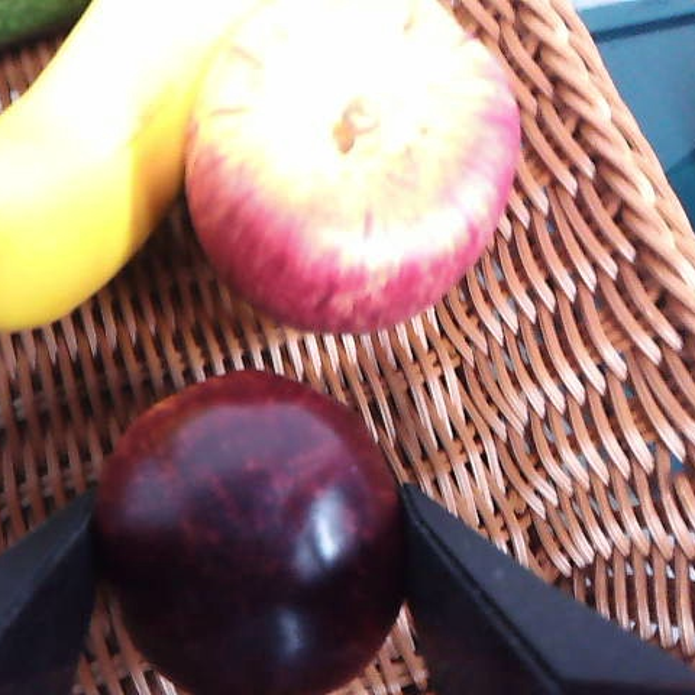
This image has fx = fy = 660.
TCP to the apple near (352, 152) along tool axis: 0.02 metres
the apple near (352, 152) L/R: Right
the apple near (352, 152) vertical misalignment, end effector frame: 0.06 metres up
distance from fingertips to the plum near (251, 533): 0.02 metres
